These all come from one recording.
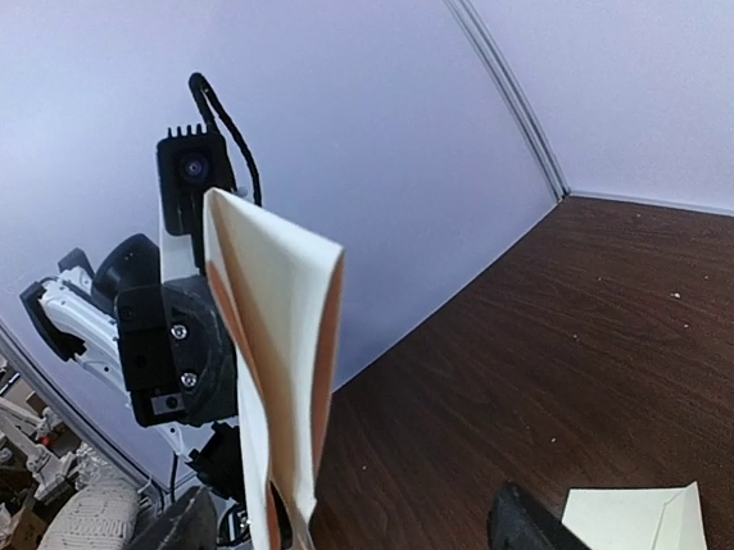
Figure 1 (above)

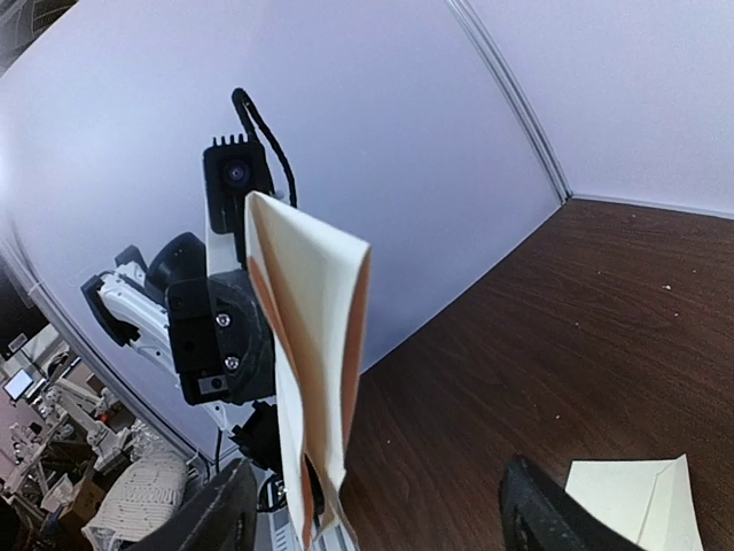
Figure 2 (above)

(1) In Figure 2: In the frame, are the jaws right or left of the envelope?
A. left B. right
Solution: A.
